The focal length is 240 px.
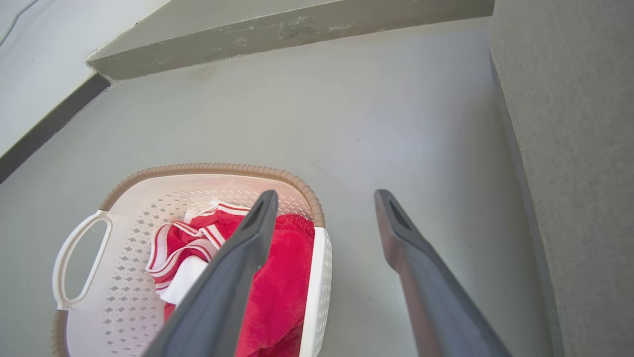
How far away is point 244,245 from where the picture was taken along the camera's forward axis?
7.8cm

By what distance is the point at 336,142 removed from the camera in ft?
1.331

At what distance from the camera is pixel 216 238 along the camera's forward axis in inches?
12.53

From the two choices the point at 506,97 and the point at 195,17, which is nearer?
the point at 506,97

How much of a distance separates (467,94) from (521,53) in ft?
0.584

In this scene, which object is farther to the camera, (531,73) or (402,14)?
(402,14)

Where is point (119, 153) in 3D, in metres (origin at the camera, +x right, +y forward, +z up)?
(-0.449, 0.539, 0.056)

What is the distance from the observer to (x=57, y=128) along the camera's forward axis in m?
0.649

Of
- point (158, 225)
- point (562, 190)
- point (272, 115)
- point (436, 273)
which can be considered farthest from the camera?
point (272, 115)

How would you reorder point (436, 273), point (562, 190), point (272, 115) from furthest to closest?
1. point (272, 115)
2. point (562, 190)
3. point (436, 273)

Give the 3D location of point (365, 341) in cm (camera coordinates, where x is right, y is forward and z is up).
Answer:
(5.8, 28.2, -19.2)

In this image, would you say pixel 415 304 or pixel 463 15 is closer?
pixel 415 304

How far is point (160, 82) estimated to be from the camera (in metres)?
0.610

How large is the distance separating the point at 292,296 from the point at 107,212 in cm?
25.2

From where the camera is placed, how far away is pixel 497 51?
256 mm

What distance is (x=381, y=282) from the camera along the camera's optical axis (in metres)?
0.303

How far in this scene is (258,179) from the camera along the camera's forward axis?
273 millimetres

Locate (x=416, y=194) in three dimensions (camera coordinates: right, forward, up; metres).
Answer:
(0.139, 0.337, -0.022)

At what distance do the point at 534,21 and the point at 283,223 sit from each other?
301 millimetres

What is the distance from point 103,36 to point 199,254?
672 mm

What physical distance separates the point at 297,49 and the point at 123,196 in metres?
0.430

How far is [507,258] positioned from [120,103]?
0.868 m

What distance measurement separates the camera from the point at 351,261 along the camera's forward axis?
1.053 ft
